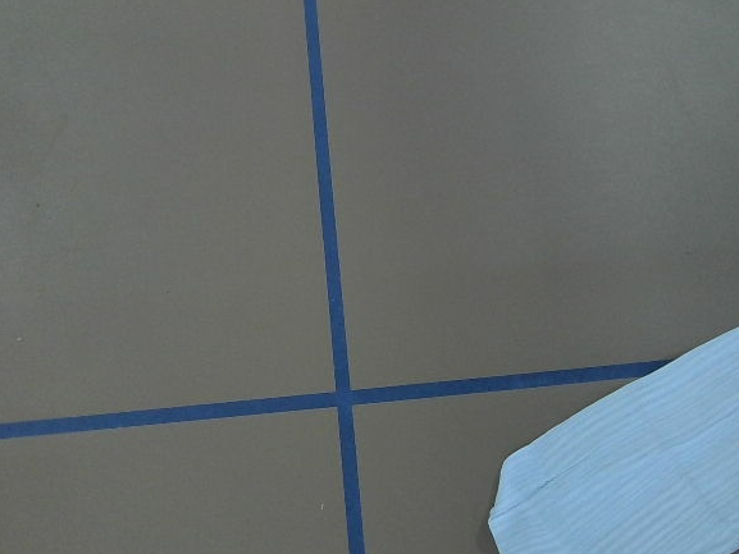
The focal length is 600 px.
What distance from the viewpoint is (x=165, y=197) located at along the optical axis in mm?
438

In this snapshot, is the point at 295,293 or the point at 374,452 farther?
the point at 295,293

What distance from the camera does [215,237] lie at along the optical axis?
16.97 inches

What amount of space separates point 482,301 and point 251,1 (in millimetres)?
302

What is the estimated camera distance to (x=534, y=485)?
1.269 ft

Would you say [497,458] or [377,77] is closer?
[497,458]

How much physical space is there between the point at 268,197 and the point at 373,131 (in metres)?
0.095

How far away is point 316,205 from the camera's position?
0.439 m

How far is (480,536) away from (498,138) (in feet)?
0.932

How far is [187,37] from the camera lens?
0.473 metres

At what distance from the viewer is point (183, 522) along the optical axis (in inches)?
14.99

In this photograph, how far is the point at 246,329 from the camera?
41.4 cm

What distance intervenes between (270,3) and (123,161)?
17.4 cm

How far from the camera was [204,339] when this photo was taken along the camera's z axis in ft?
1.351

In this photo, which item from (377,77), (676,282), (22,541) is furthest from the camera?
(377,77)

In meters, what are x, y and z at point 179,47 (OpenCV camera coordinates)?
(-0.149, -0.180, 0.471)

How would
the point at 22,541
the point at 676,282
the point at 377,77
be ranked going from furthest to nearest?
the point at 377,77
the point at 676,282
the point at 22,541

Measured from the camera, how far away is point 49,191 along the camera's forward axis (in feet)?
1.437

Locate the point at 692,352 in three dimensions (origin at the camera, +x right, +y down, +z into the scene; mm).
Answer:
(223, 52, 412)

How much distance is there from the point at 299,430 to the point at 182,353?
0.096m

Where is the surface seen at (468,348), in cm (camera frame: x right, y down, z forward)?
(6.8, 5.0, 41.4)

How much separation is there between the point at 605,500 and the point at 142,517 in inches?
11.81
